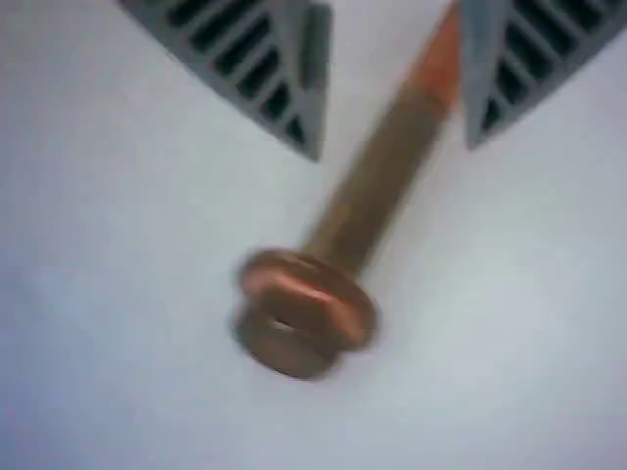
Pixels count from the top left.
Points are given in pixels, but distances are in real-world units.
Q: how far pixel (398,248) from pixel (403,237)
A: 0.4 cm
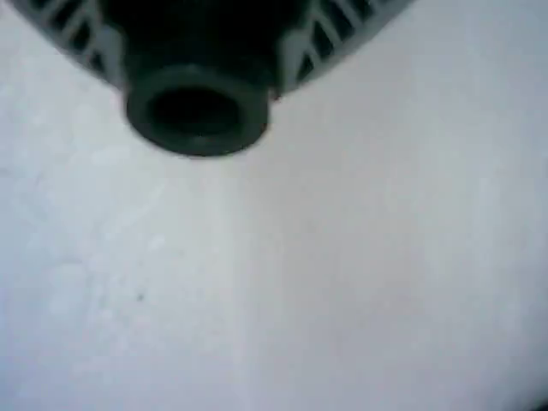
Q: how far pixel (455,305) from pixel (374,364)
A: 5.5 cm
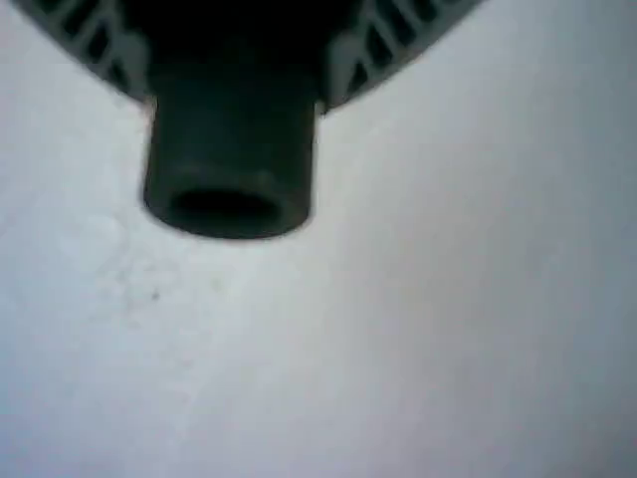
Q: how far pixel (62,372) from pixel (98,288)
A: 4.4 cm
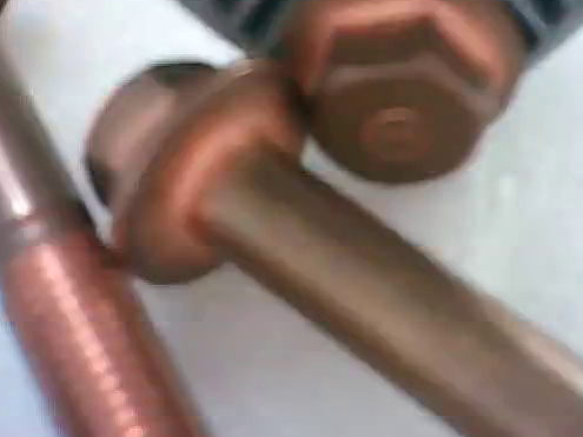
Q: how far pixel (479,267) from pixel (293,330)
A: 5.2 cm
